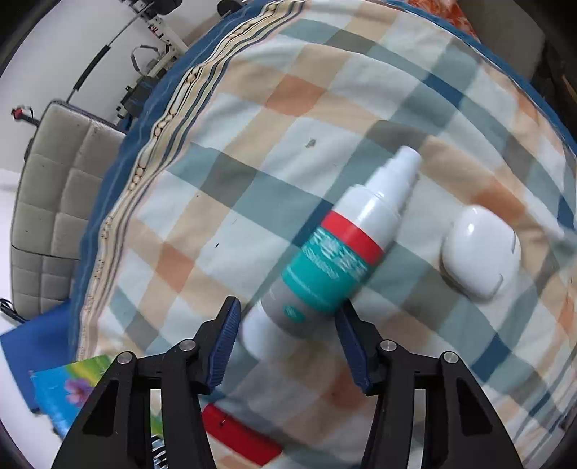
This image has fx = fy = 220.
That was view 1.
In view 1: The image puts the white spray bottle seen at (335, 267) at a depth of 0.094 metres.
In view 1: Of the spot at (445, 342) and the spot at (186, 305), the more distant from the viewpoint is the spot at (186, 305).
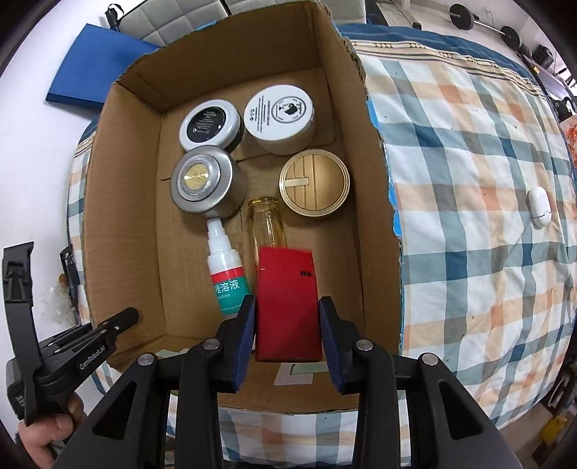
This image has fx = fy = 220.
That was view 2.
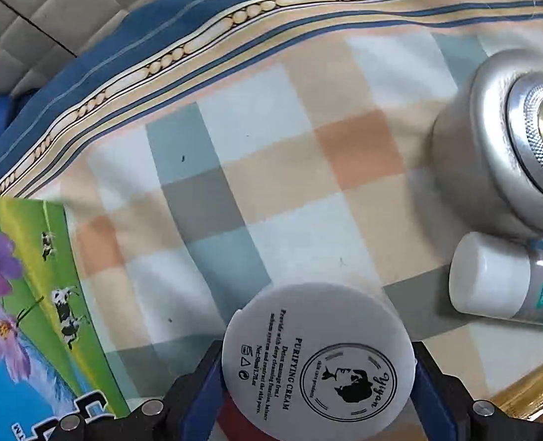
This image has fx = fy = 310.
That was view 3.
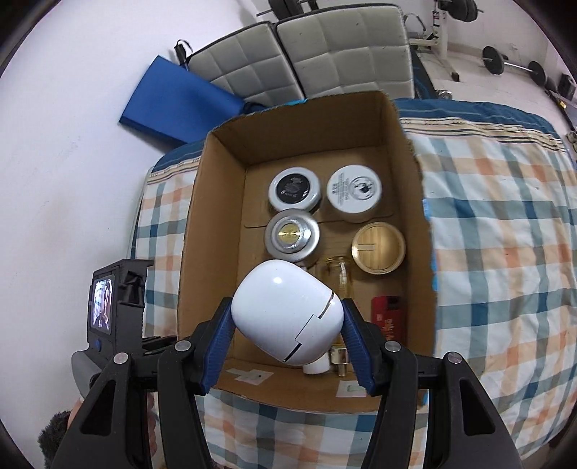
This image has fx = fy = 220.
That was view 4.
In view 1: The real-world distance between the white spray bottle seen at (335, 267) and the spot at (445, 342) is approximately 0.091 metres.
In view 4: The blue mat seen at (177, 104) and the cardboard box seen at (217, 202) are 0.563 metres apart.
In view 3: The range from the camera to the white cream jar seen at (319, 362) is 0.086 metres.
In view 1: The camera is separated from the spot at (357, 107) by 0.115 metres.
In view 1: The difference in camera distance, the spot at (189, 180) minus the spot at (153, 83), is -0.853 metres.
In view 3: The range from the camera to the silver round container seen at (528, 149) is 0.066 metres.
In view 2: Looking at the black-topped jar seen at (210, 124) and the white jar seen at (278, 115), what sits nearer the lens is the white jar.
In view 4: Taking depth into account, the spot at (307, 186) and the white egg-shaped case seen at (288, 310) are 0.230 metres apart.
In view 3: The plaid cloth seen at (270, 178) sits 0.131 metres from the camera.
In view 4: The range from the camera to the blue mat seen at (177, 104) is 0.578 metres.
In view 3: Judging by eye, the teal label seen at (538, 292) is 0.080 metres from the camera.
